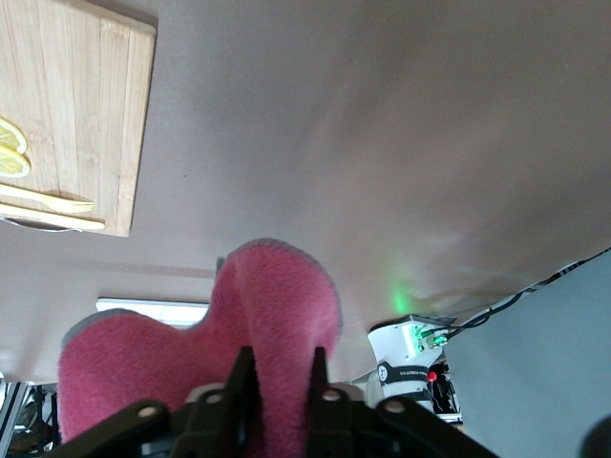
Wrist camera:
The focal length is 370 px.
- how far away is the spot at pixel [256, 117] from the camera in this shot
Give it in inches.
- 16.2 inches.
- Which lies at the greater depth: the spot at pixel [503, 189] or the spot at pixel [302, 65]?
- The spot at pixel [503, 189].
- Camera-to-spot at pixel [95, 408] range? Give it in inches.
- 5.8 inches.
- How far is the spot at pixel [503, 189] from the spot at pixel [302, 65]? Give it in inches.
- 14.3 inches.
